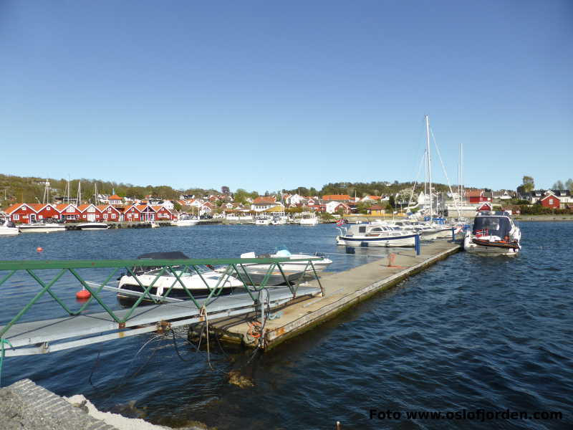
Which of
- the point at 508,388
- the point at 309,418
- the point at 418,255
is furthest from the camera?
the point at 418,255

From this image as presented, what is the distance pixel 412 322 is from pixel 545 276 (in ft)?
50.1

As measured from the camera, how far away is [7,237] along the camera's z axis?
220 ft

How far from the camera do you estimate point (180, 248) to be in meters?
47.2

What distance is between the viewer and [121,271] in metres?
26.8

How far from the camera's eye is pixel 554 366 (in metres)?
10.1

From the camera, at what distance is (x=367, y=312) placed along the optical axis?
50.7ft

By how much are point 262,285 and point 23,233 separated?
85.0 m

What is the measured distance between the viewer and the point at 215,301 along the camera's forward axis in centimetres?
1107

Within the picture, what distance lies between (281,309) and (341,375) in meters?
4.02

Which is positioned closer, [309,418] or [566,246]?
[309,418]

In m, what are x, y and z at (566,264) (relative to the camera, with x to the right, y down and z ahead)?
(22.79, 4.05, 28.75)

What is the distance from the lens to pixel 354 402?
27.1ft

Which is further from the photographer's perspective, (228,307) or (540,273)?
(540,273)

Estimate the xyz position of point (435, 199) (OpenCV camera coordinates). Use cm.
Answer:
(3110, -322, 7400)

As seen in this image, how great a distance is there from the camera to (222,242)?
5406cm

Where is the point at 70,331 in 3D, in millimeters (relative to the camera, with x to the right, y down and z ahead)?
(-4498, 2424, 7367)

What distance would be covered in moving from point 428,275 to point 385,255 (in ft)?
30.4

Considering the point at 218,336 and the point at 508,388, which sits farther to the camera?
the point at 218,336

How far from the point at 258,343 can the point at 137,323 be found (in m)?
3.66

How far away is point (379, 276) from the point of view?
1991 centimetres

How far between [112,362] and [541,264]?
3207 centimetres

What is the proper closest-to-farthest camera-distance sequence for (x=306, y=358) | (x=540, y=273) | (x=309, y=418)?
(x=309, y=418)
(x=306, y=358)
(x=540, y=273)
